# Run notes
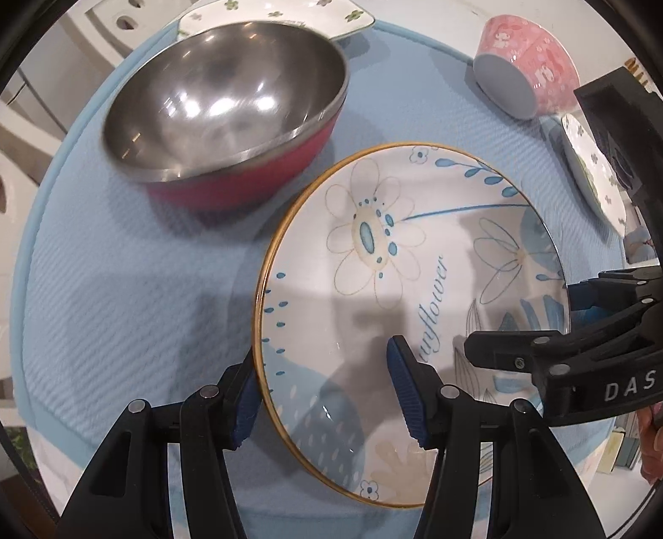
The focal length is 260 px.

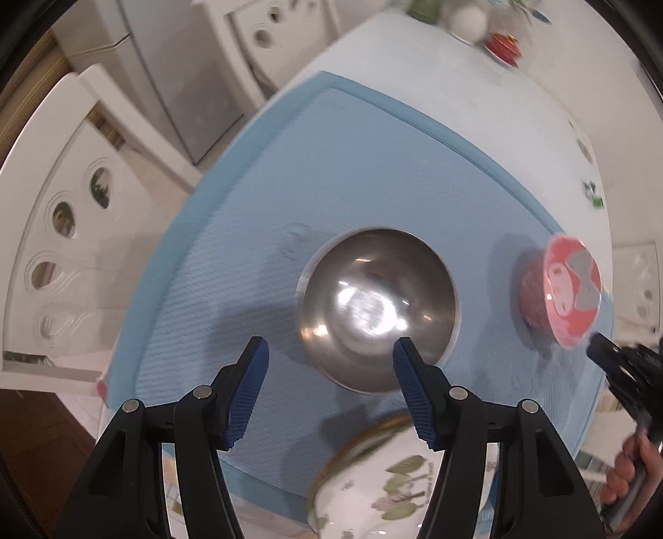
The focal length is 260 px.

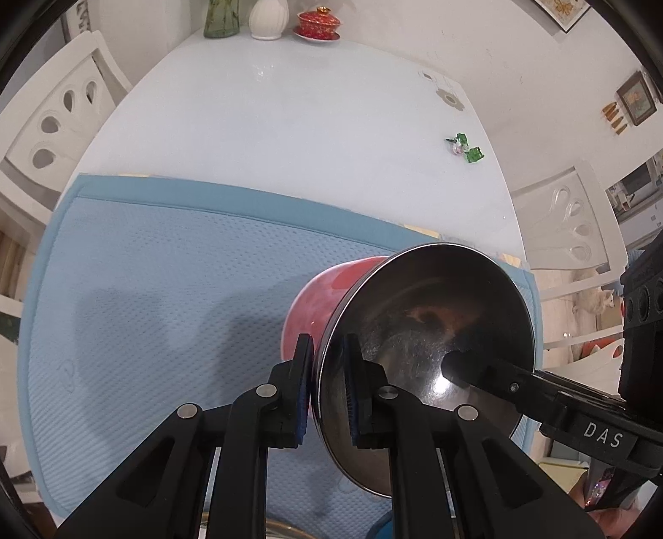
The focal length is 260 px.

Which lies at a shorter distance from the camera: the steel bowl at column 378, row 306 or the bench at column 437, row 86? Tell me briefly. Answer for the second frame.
Pretty sure it's the steel bowl.

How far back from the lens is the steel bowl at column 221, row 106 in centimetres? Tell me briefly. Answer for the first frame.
About 14.1 cm.

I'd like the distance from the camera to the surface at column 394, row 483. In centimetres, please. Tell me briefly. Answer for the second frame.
Somewhere near 17.4 cm.

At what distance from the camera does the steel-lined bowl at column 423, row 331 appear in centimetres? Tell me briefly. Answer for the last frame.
Approximately 14.3 cm.

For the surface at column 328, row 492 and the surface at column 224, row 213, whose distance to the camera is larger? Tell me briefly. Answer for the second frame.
That's the surface at column 224, row 213.

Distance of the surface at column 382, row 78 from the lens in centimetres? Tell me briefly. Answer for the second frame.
Roughly 29.4 cm.

